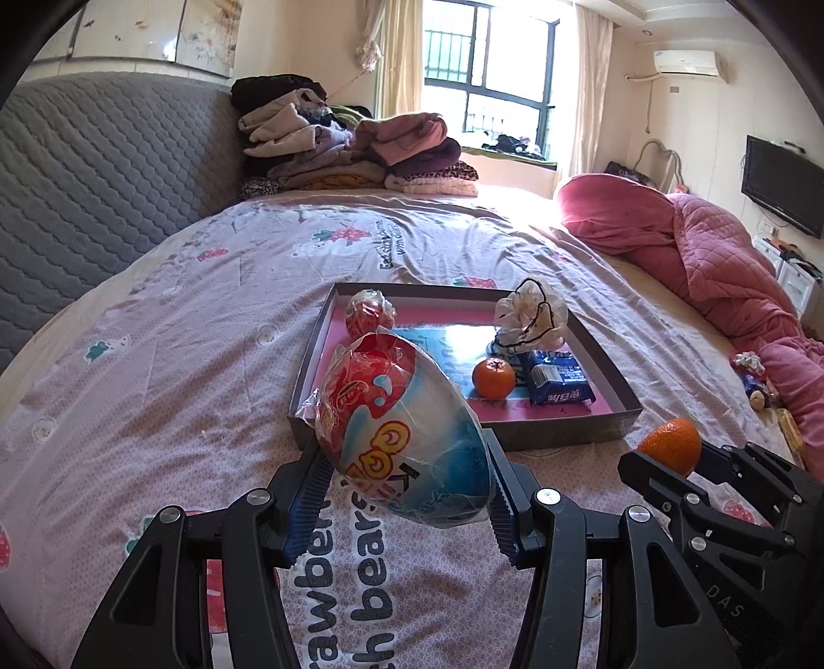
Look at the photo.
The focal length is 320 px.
Query: Let's figure out how wide the foil-wrapped toy egg at (x=396, y=428) is. Measure in centimeters. Format: JSON
Result: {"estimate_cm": 4.2}
Query: Find the depth of the foil-wrapped toy egg at (x=396, y=428). Measure in centimeters. Format: JSON
Result: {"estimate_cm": 8.5}
Query: Camera-to-blue packet range in centimeters? Format: JSON
Result: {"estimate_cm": 26.6}
